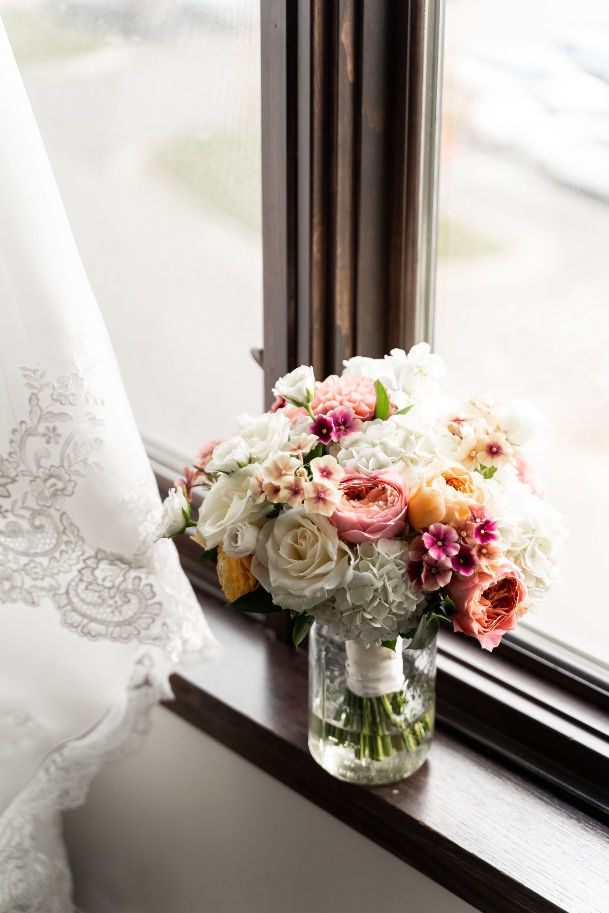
Input: In this image, which is closer: the bridal bouquet or the white ribbon wrap?
Output: The bridal bouquet
Input: camera distance: the white rose @ column 300, row 560 less than the clear glass jar?
Output: Yes
Input: Determine whether the spot at column 456, row 455 is located at a distance greater than 40 cm from the camera.
Output: Yes
Input: What's the depth to the spot at column 321, row 40?
Output: 89.1 cm
Input: what depth is the spot at column 442, row 6 at
Output: 87.6 cm
Input: Where along the depth axis is the spot at column 351, row 187, counting from the camera?
Output: 93.3 cm
